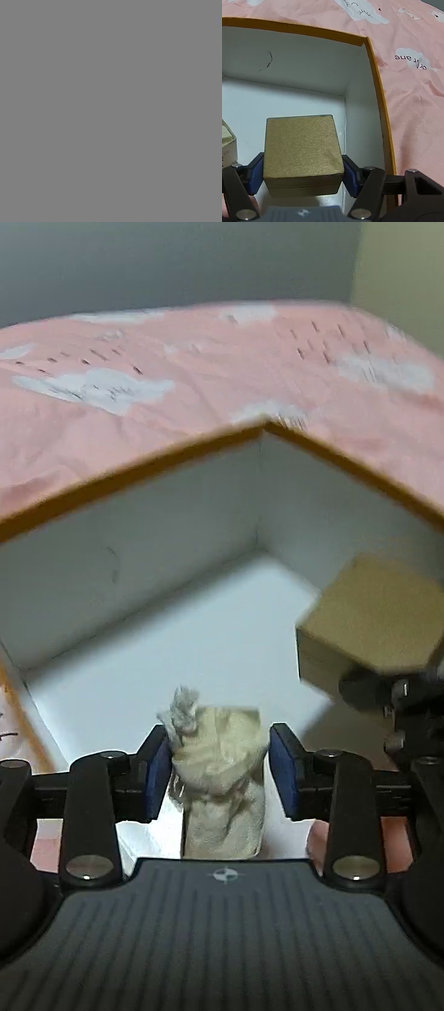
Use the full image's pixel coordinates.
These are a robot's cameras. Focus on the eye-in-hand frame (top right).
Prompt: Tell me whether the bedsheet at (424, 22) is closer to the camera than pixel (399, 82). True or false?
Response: False

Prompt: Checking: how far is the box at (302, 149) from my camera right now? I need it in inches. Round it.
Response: 5 inches

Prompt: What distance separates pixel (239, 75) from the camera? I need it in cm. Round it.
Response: 29 centimetres

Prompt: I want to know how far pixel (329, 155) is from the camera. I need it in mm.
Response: 125 millimetres

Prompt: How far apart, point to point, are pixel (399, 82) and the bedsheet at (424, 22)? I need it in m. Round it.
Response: 0.64 metres

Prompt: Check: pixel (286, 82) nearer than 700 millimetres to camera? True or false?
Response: True

